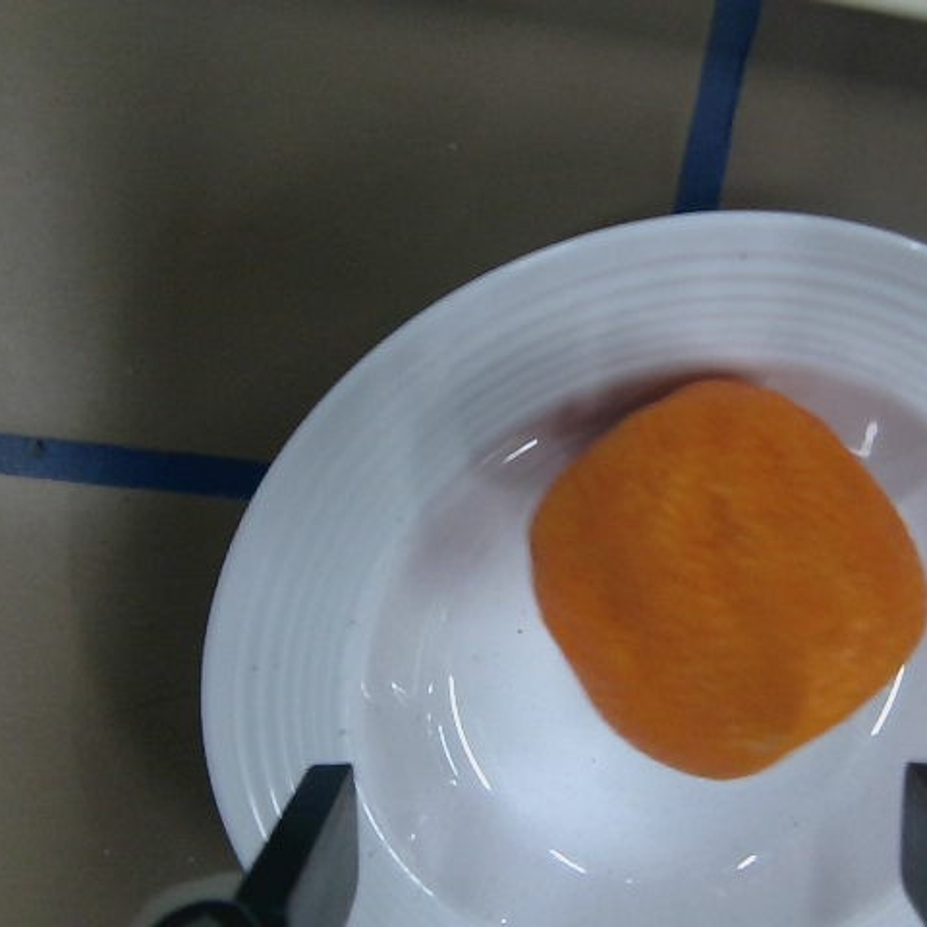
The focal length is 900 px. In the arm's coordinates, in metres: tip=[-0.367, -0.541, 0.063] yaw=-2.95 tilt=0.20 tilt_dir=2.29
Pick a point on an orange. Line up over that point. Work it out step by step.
Orange: pixel (732, 589)
Where the gripper would land: (600, 715)
Error right in the image: about 0.025 m
Error up in the image: about 0.030 m
Image right, in the arm's axes = (cos(yaw), sin(yaw)) = (cos(-2.95), sin(-2.95)) = (-0.982, -0.190)
Image up, in the arm's axes = (-sin(yaw), cos(yaw)) = (0.190, -0.982)
Move = error right * image right + error up * image up = 0.025 * (-0.982, -0.190) + 0.030 * (0.190, -0.982) = (-0.019, -0.034) m
Target = tip + move = (-0.367, -0.541) + (-0.019, -0.034) = (-0.386, -0.575) m
Length of the move = sqrt((-0.019)^2 + (-0.034)^2) = 0.039 m
Lined up before the move (within 0.02 m)? 0.039 >= 0.02, so no
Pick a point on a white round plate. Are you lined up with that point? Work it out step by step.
White round plate: pixel (377, 638)
Where the gripper would land: (600, 715)
Error right in the image: about -0.046 m
Error up in the image: about 0.009 m
Image right, in the arm's axes = (cos(yaw), sin(yaw)) = (cos(-2.95), sin(-2.95)) = (-0.982, -0.190)
Image up, in the arm's axes = (-sin(yaw), cos(yaw)) = (0.190, -0.982)
Move = error right * image right + error up * image up = -0.046 * (-0.982, -0.190) + 0.009 * (0.190, -0.982) = (0.047, 0.000) m
Target = tip + move = (-0.367, -0.541) + (0.047, 0.000) = (-0.320, -0.541) m
Length of the move = sqrt(0.047^2 + 0.000^2) = 0.047 m
Lined up (within 0.02 m)? 0.047 >= 0.02, so no
